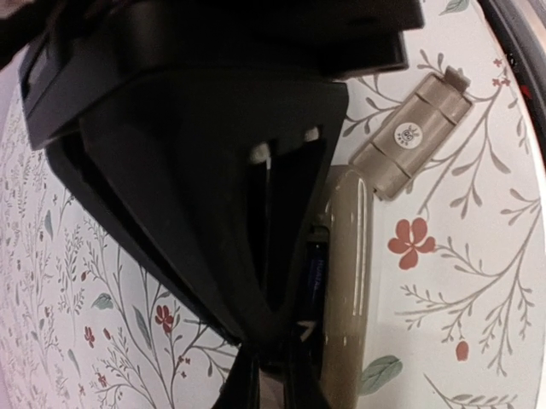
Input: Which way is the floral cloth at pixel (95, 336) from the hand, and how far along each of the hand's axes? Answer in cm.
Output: left by 13.2 cm / down by 8.0 cm / forward by 5.2 cm
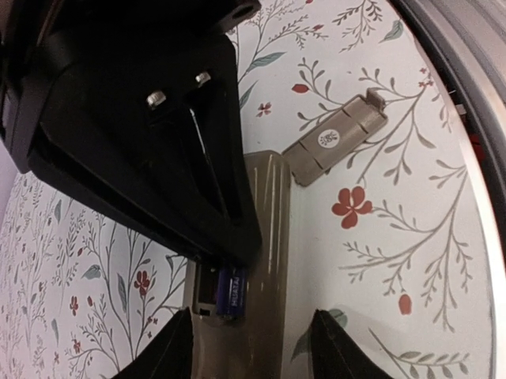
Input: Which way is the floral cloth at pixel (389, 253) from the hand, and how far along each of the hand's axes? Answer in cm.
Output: right by 5.7 cm / up by 1.9 cm / forward by 1.6 cm
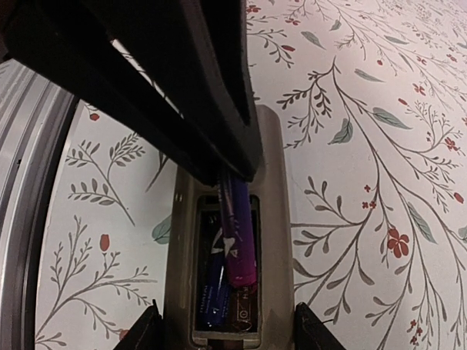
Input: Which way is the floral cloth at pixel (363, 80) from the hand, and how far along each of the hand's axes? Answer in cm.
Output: right by 10.7 cm / up by 8.5 cm / forward by 12.6 cm
